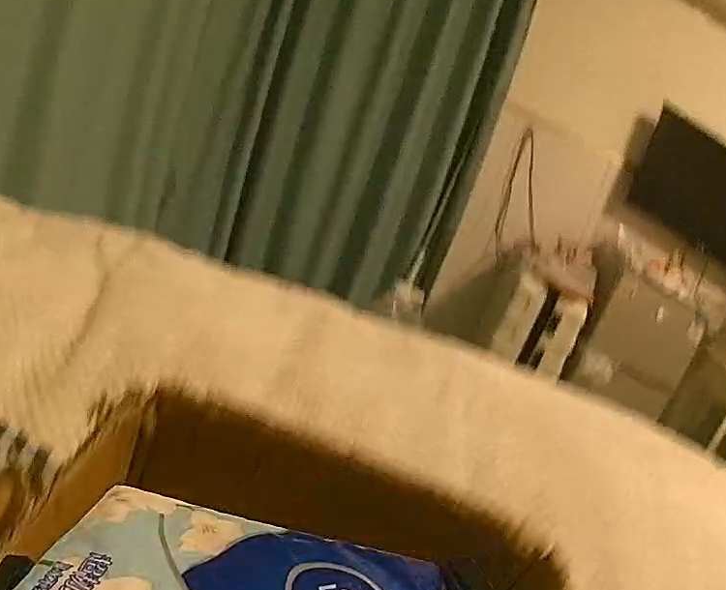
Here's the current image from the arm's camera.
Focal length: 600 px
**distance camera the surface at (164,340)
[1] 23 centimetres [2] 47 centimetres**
[2]

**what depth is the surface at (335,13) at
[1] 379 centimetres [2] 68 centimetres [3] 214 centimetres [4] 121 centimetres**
[3]

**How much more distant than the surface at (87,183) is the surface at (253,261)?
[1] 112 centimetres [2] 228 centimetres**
[1]

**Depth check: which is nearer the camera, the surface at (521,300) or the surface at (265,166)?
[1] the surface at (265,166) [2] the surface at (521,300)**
[2]

